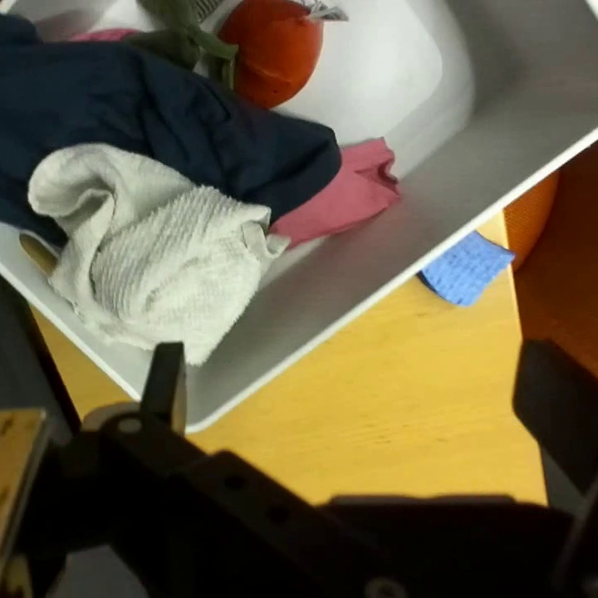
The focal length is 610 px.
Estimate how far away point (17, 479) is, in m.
0.098
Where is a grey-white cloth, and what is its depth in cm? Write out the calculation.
Pixel: (163, 257)
Endpoints: (35, 212), (249, 301)
Span in pixels = sqrt((249 - 35)^2 + (301 - 212)^2) = 232 px
Physical span: about 17.0 cm
Depth = focal length * physical span / span in pixels = 610 * 17.0 / 232 = 44.7 cm
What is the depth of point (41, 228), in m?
0.466
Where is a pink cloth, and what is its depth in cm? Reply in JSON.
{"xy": [345, 194], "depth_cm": 49.4}
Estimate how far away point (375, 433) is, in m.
0.635
